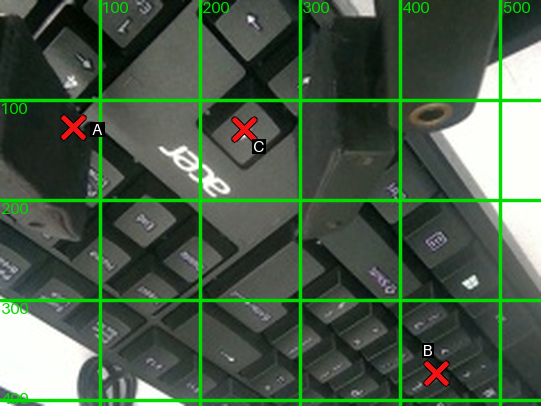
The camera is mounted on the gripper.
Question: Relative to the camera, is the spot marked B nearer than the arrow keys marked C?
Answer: No.

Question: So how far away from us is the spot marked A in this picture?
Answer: About 90 mm.

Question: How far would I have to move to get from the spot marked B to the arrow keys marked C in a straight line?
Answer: About 125 mm.

